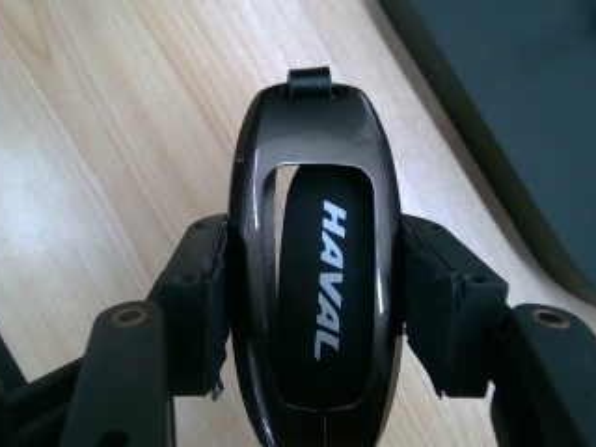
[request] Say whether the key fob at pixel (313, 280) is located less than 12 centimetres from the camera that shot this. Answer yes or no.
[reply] yes
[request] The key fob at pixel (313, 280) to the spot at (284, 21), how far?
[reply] My estimate is 17.6 centimetres.
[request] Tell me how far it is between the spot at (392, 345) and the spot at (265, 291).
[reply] Straight line: 2.9 centimetres.
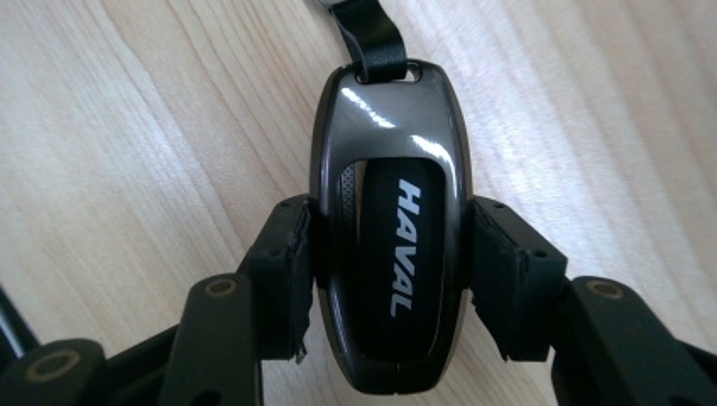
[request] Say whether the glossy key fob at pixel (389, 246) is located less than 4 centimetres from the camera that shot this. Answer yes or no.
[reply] no
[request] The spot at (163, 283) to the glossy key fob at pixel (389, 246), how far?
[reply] My estimate is 8.9 centimetres.
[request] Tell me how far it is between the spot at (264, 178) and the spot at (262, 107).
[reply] Straight line: 2.2 centimetres.
